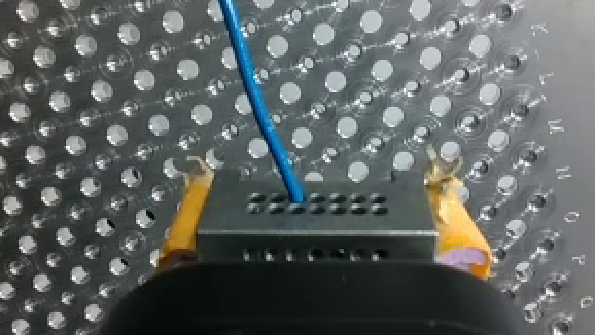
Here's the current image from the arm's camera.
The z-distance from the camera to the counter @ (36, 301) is 12 inches.
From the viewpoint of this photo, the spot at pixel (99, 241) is 12 inches away.
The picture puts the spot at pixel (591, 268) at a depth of 10 inches.
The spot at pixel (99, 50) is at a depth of 11 inches.
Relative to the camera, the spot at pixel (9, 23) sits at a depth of 11 inches.
